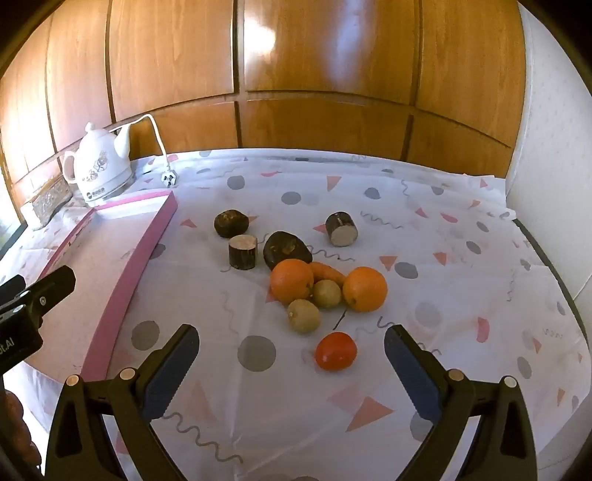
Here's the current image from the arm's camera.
Operator: What depth does the camera see the carrot @ column 329, row 272 at, in inches? Just the number.
Robot: 8.4
Operator: Any idea how far the carrot @ column 329, row 272 is from the surface at column 154, row 342, in inches? Just the number.
Robot: 6.8
Operator: Is the surface at column 412, row 174 further back in the scene than the red tomato @ column 335, row 350?
Robot: yes
Operator: Does the gap between the lens and the surface at column 154, row 342 exceed 4 in?
Robot: yes
